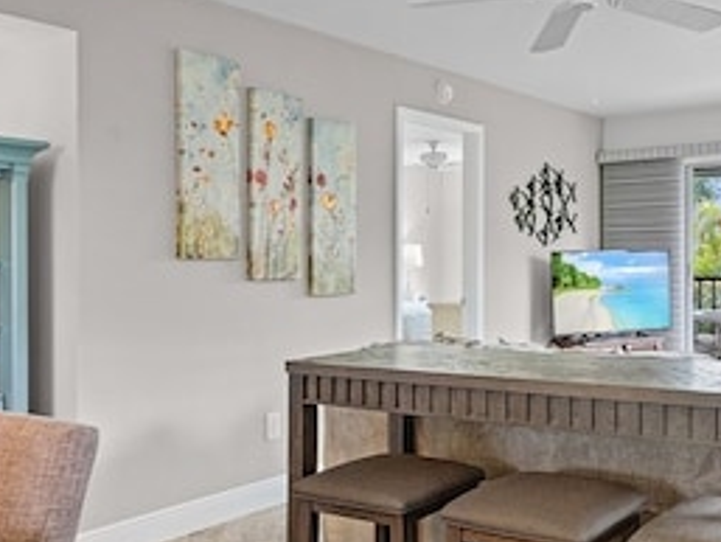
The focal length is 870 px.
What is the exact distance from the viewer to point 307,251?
4.65 m

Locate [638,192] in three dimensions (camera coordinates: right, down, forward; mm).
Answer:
(2341, -663, 7046)

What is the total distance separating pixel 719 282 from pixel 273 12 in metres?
4.45

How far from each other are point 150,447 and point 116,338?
20.2 inches

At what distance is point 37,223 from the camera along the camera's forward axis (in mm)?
3936

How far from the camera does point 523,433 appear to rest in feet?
8.42

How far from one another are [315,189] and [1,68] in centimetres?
151

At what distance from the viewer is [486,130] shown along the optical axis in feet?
19.3

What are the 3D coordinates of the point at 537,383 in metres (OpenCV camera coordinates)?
(0.43, 0.27, 2.04)

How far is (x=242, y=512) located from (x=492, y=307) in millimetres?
2417

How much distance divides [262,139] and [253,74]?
1.05 ft

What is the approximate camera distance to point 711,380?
1.94 metres

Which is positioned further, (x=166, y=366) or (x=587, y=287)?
(x=587, y=287)

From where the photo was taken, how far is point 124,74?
12.7ft

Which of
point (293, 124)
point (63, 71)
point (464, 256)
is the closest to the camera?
point (63, 71)

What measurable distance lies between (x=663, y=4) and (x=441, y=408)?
1.83 metres

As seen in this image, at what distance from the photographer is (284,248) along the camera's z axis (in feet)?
14.8

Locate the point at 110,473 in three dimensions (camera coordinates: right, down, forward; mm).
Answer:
(-1005, 832, 3854)

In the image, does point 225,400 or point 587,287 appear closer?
point 225,400

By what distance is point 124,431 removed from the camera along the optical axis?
12.8 feet

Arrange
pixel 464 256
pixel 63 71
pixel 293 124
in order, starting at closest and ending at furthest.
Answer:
pixel 63 71 < pixel 293 124 < pixel 464 256

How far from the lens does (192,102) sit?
408cm

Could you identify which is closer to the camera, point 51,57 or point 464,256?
point 51,57
